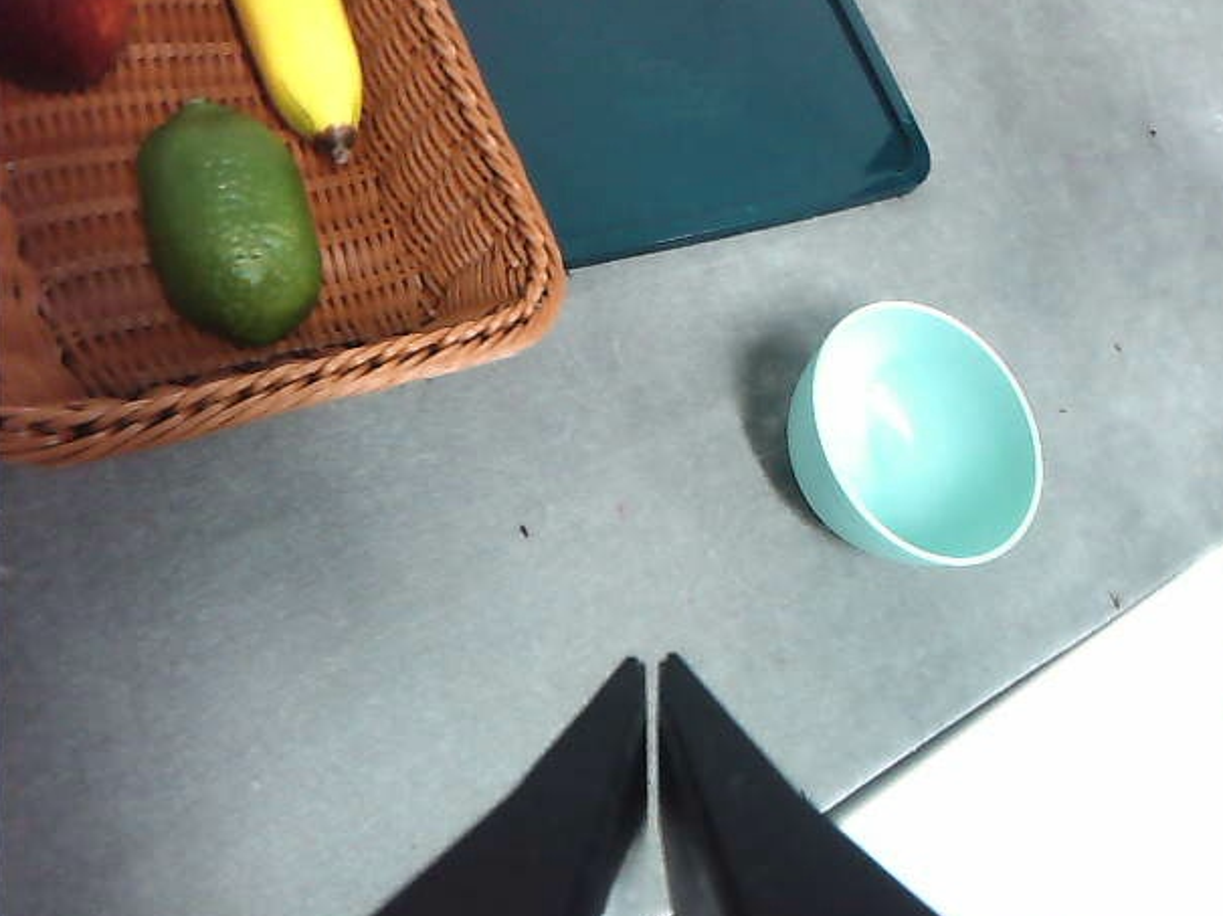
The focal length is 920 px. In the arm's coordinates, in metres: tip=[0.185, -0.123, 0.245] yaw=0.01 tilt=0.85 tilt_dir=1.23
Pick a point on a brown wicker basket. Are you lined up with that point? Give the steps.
Brown wicker basket: at (443, 263)
Where the gripper would land if lowered vertically: (416, 808)
Error right in the image ~ -0.015 m, ignoring height (the point only appears right of the landing spot because of the viewpoint)
Error up in the image ~ 0.199 m
Image right, in the arm's axes = (cos(yaw), sin(yaw)) = (cos(0.01), sin(0.01)) = (1.000, 0.010)
Image up, in the arm's axes = (-sin(yaw), cos(yaw)) = (-0.010, 1.000)
Move = error right * image right + error up * image up = -0.015 * (1.000, 0.010) + 0.199 * (-0.010, 1.000) = (-0.017, 0.199) m
New position = tip + move = (0.185, -0.123) + (-0.017, 0.199) = (0.168, 0.076) m
Distance to move = sqrt((-0.017)**2 + 0.199**2) = 0.200 m
Lined up (within 0.02 m)? 0.200 >= 0.02, so no
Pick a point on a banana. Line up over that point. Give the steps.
Banana: at (290, 15)
Where the gripper would land if lowered vertically: (416, 808)
Error right in the image ~ -0.083 m
Error up in the image ~ 0.268 m
Image right, in the arm's axes = (cos(yaw), sin(yaw)) = (cos(0.01), sin(0.01)) = (1.000, 0.010)
Image up, in the arm's axes = (-sin(yaw), cos(yaw)) = (-0.010, 1.000)
Move = error right * image right + error up * image up = -0.083 * (1.000, 0.010) + 0.268 * (-0.010, 1.000) = (-0.086, 0.267) m
New position = tip + move = (0.185, -0.123) + (-0.086, 0.267) = (0.099, 0.144) m
Distance to move = sqrt((-0.086)**2 + 0.267**2) = 0.281 m
Already lined up (within 0.02 m)? 0.281 >= 0.02, so no
